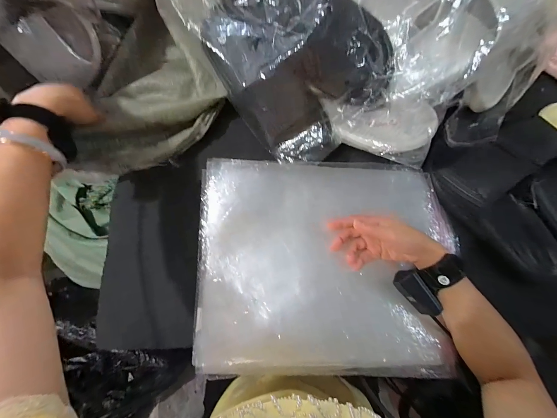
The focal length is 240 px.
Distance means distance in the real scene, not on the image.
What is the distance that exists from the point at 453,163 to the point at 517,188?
10.5 cm

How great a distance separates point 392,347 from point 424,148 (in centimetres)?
28.3

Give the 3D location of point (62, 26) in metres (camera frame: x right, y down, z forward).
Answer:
(-0.356, -0.300, 0.401)

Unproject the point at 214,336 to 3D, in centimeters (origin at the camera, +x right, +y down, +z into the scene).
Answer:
(-9.0, 17.9, 34.2)

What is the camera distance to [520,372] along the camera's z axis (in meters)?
0.308

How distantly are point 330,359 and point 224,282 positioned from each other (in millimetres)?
183

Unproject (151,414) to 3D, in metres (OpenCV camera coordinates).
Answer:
(-0.536, 0.868, 1.029)

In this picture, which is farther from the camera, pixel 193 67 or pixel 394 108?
pixel 193 67

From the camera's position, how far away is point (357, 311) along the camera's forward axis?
1.182ft

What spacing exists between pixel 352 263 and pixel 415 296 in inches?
4.03

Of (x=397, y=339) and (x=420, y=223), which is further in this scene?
(x=420, y=223)

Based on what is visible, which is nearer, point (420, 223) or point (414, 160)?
point (414, 160)

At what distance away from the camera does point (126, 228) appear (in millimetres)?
404

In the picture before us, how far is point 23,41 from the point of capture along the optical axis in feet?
1.233

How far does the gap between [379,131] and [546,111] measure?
1.243ft

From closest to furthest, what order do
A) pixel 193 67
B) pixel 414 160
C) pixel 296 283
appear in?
pixel 414 160
pixel 296 283
pixel 193 67

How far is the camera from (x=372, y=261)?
1.245 feet

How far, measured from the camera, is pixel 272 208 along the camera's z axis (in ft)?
1.290

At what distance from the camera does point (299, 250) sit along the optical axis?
0.387 metres

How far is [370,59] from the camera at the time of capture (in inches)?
12.77

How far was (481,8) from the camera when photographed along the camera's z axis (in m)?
0.309

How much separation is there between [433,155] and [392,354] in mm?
322

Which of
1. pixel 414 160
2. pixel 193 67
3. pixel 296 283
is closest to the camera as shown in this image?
pixel 414 160
